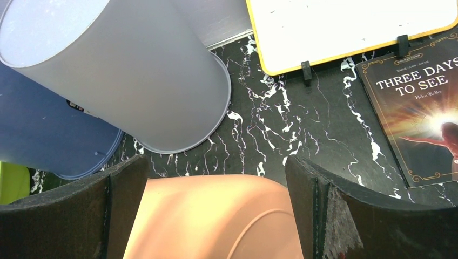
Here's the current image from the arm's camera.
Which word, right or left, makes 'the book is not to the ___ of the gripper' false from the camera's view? right
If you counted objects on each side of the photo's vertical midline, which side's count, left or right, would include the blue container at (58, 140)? left
